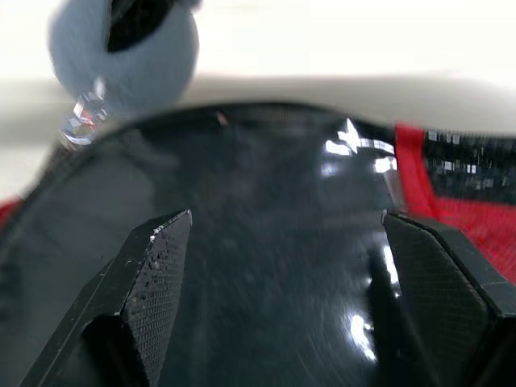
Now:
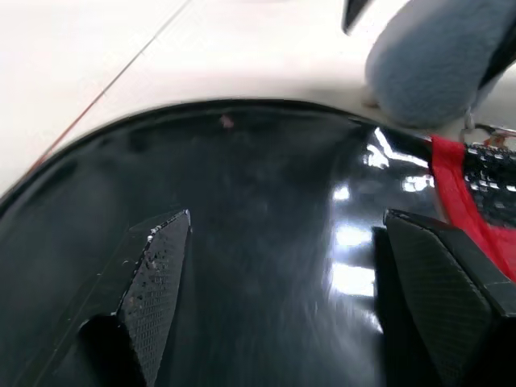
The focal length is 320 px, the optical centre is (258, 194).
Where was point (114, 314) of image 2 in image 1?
[117, 314]
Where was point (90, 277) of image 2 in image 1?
on the gripper
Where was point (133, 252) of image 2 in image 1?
on the gripper
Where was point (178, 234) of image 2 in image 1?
on the gripper
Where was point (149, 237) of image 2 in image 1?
on the gripper
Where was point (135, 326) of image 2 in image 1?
on the gripper
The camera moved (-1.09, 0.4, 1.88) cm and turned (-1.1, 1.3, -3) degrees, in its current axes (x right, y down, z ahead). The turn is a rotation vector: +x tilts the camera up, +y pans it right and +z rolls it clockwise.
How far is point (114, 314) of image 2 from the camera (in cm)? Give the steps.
Same point in image 1: (117, 314)
Lens distortion: small
With the camera's turn undone = (117, 314) rotated by (1.1, -1.3, 3) degrees = (103, 301)
Shift in y = 301 - 314 = -13 px
Pixels from centre = 301 - 194 = 107 px
Depth = (focal length × move down - pixels from centre × move ahead) / shift = (320 × 0.4 - 107 × 1.88) / (-13) = (128 - 201.16) / (-13) = -73.16 / (-13) = 5.6 cm
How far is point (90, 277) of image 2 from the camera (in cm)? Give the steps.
Same point in image 1: it moves with the camera, so can't triangulate
Depth ≈ 6.4 cm
